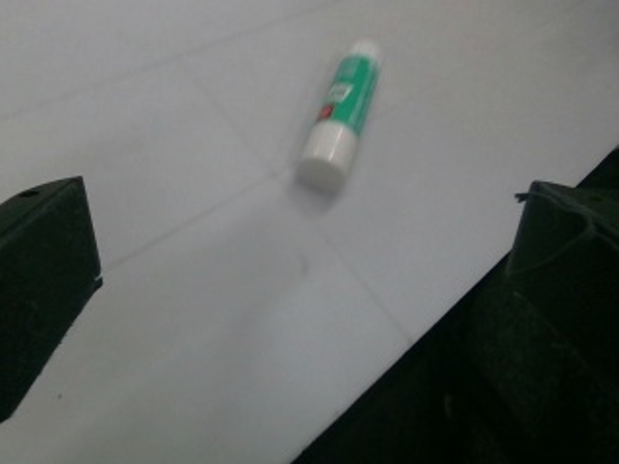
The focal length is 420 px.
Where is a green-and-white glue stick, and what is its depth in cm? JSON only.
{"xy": [324, 167], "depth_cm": 20.6}
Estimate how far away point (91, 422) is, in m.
0.153
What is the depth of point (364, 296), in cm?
20.1
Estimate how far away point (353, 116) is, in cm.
21.6
